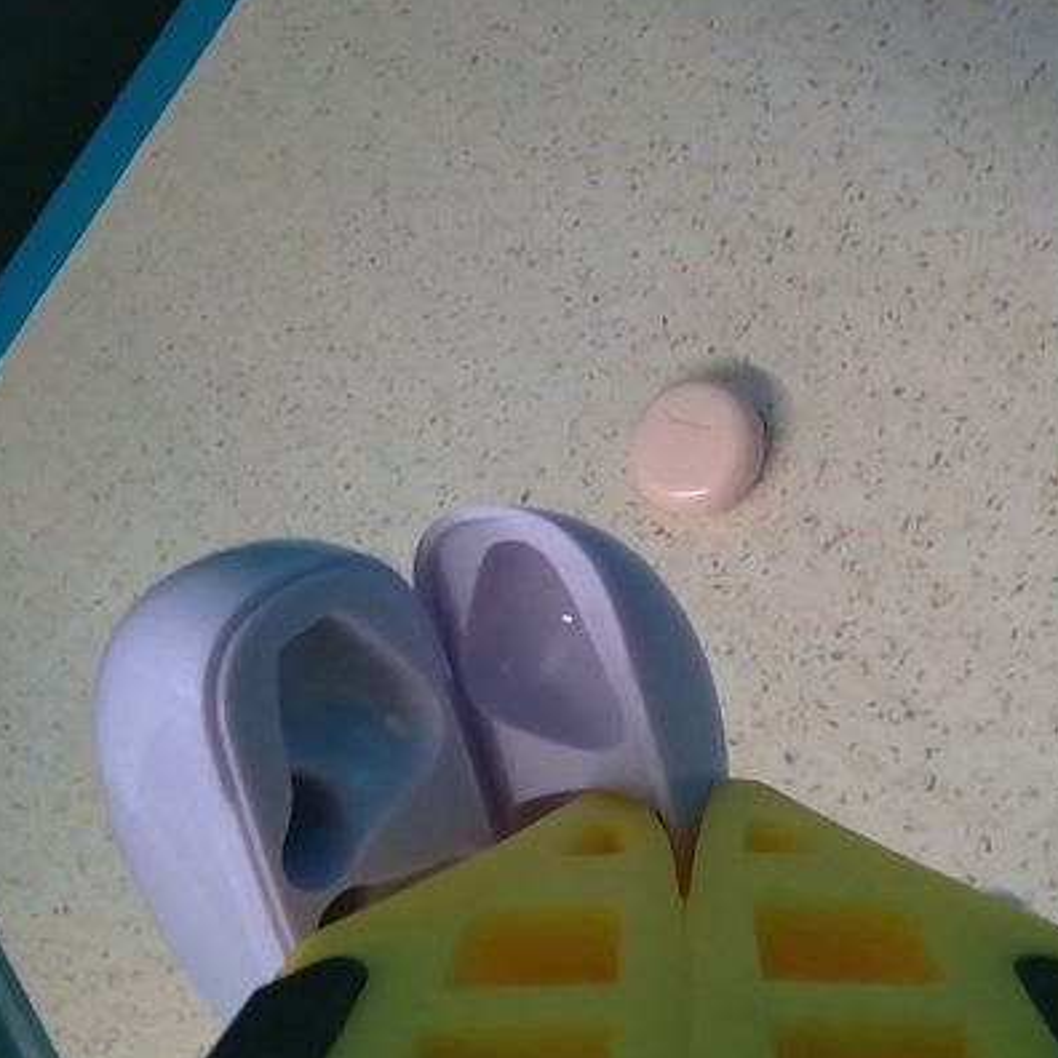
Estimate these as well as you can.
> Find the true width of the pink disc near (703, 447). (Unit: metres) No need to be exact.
0.05 metres.
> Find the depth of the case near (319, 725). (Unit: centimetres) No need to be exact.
8 centimetres.
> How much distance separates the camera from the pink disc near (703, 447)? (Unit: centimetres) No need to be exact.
36 centimetres.
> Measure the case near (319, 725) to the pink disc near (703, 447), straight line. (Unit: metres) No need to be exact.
0.28 metres.
